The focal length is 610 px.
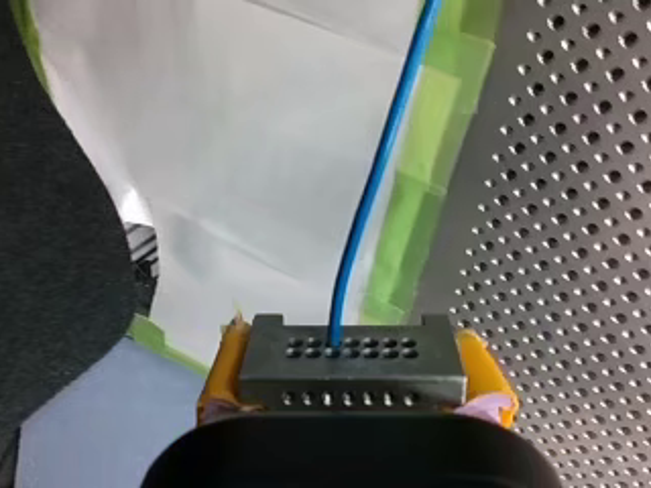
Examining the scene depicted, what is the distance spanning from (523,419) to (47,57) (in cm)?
54.8

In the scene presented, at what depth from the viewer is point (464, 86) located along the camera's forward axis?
39.2 centimetres

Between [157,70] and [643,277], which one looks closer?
[643,277]

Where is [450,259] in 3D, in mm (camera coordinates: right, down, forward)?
(96, 12, 466)

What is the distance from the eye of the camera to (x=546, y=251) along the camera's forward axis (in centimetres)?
42.2

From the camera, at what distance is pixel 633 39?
33.4cm

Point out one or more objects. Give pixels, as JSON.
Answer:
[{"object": "connector", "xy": [352, 373]}]

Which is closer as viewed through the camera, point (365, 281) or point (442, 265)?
point (442, 265)

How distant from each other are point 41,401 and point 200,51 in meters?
0.436

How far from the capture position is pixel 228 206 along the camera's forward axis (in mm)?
589

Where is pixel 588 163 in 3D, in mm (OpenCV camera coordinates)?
(163, -50, 377)

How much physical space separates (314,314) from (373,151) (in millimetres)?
194

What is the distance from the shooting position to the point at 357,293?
0.536 meters

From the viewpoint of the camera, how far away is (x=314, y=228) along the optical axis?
0.532 meters

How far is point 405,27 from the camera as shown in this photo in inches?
15.52

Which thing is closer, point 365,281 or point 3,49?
point 365,281

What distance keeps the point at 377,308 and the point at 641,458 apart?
0.240 m

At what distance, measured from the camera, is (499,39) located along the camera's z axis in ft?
1.205
